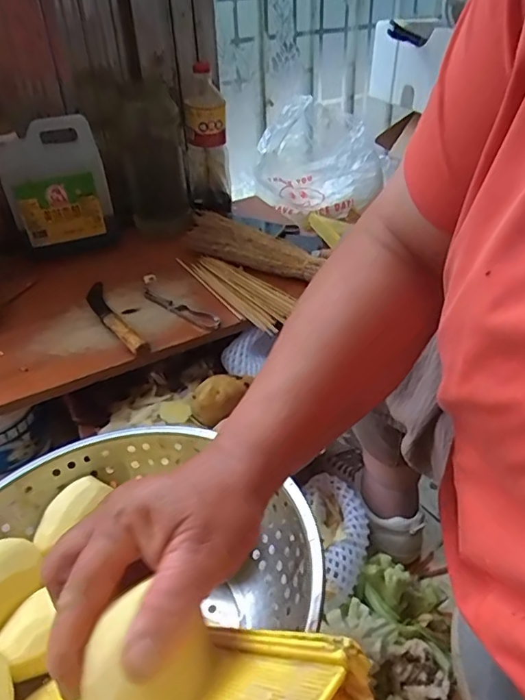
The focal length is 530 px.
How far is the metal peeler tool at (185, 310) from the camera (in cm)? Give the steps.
Edges: (144, 296), (219, 326)
Actual span parallel to the image plane ≈ 12.3 cm
Apparent span = √((219 − 144)² + (326 − 296)²) = 81 px
Depth = focal length × actual span / apparent span = 530 × 12.3 / 81 = 80.5 cm
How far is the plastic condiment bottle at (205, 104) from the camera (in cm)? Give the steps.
Edges: (204, 61), (205, 148)
Actual span parallel to the image plane ≈ 15.9 cm
Apparent span = √((205 − 204)² + (148 − 61)²) = 87 px
Depth = focal length × actual span / apparent span = 530 × 15.9 / 87 = 96.9 cm
